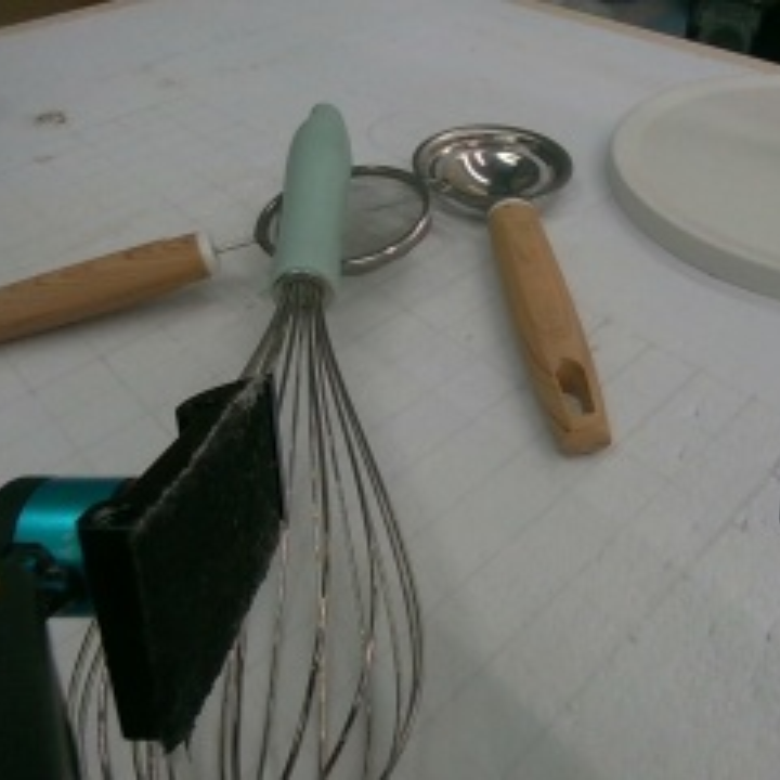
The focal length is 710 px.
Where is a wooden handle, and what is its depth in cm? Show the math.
Pixel: (547, 323)
Opposite edges: (519, 336), (577, 317)
Span in the image = √((577 - 519)² + (336 - 317)²) = 61 px
Real span ≈ 2.0 cm
Depth = focal length × real span / span in the image = 710 × 2.0 / 61 = 23.3 cm
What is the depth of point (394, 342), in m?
0.250
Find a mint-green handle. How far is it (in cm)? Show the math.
Pixel: (313, 186)
Opposite edges: (283, 189), (341, 196)
Span in the image = √((341 - 283)² + (196 - 189)²) = 58 px
Real span ≈ 2.0 cm
Depth = focal length × real span / span in the image = 710 × 2.0 / 58 = 24.5 cm
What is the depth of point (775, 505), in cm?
19.4
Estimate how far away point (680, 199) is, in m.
0.293
